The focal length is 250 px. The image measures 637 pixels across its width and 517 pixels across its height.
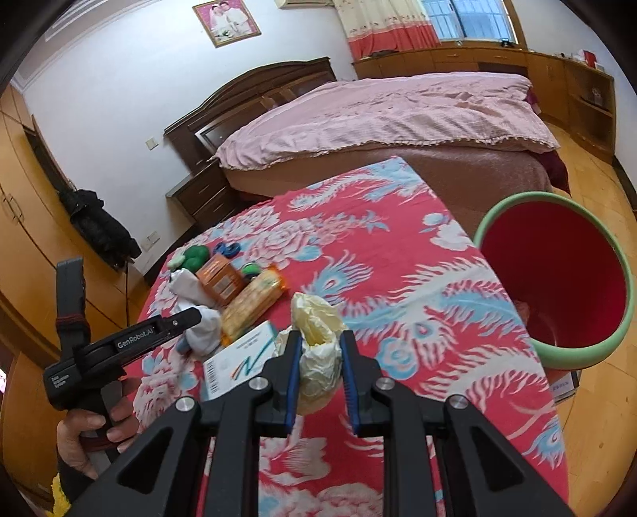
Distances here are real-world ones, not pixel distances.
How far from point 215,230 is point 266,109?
2.040 m

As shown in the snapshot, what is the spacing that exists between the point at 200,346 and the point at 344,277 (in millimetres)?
179

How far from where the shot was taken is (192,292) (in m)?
0.284

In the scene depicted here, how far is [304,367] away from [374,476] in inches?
4.19

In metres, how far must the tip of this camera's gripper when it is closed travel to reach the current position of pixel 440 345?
0.101

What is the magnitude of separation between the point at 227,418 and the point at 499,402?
168 mm

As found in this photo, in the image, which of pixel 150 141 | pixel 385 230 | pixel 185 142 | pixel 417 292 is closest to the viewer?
pixel 417 292

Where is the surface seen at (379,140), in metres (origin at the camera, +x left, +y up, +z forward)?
(-0.200, 0.460, 0.715)

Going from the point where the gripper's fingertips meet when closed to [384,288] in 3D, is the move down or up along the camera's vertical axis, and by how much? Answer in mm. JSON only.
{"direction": "up", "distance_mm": 25}

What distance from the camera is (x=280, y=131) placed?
3.995ft

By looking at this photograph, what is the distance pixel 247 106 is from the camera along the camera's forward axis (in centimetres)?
175.8

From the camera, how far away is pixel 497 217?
25.9cm

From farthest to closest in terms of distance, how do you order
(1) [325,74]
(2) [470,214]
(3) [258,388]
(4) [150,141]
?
(1) [325,74] > (4) [150,141] > (2) [470,214] > (3) [258,388]

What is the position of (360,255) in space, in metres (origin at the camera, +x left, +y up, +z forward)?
(-0.045, 0.023, 0.267)

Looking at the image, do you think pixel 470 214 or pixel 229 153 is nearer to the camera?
pixel 470 214

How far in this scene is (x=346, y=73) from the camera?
2392mm

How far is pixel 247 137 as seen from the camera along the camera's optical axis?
4.936ft

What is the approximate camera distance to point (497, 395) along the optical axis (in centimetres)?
12.1

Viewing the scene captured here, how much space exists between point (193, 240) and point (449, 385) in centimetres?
55.5

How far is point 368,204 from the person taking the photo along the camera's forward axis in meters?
0.328

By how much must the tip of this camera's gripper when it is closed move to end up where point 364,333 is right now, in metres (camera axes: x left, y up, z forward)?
(-0.037, -0.012, 0.075)

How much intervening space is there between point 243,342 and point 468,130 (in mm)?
738

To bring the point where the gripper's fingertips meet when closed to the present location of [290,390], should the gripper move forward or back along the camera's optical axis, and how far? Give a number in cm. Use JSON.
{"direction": "back", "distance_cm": 4.9}

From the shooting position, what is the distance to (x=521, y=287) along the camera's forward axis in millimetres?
337

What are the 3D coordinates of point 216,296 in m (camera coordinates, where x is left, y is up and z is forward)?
(0.129, -0.025, 0.287)

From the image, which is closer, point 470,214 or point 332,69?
point 470,214

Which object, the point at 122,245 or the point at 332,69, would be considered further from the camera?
the point at 332,69
